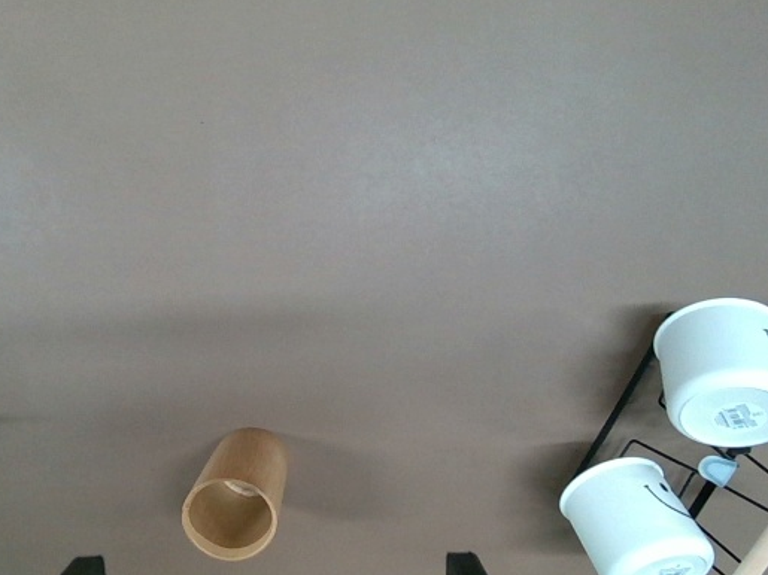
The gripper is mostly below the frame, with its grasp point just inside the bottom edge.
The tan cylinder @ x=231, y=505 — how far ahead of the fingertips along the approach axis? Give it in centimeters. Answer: Looks like 39.8cm.
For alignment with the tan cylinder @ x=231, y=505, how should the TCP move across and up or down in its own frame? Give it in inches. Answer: Move the gripper 2.8in left and 5.6in down.
